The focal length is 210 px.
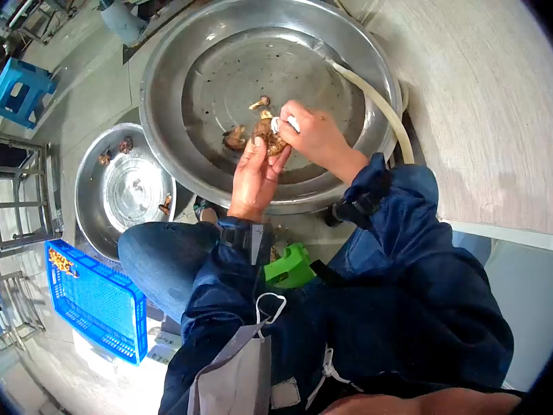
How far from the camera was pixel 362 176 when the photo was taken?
11.64 inches

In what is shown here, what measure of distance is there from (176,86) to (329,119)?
51.5cm

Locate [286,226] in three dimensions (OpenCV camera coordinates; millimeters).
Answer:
(40, 75, 833)

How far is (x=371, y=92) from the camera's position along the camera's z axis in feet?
1.719

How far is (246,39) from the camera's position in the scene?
22.97 inches

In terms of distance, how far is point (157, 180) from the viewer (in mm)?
764

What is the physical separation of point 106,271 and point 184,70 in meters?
0.776

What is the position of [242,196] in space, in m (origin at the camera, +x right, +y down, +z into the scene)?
(-0.057, -0.018, 0.356)

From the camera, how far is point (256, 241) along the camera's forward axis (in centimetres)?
33.2

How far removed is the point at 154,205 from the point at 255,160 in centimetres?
61.7

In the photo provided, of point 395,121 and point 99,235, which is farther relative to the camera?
point 99,235

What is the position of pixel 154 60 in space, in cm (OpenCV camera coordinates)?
(-34.5, -42.0, 42.4)

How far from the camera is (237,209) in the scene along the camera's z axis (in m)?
0.357

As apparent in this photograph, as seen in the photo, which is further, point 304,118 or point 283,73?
point 283,73

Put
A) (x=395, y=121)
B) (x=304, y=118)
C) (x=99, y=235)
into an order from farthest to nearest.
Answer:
(x=99, y=235)
(x=395, y=121)
(x=304, y=118)

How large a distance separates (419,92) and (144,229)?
1.026m

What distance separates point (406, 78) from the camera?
652 millimetres

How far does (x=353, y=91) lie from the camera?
2.025 ft

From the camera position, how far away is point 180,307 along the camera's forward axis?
32.7 centimetres

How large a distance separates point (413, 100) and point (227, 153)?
798mm

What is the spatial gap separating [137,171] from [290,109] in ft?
2.469

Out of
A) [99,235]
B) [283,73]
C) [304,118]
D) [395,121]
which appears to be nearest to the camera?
[304,118]
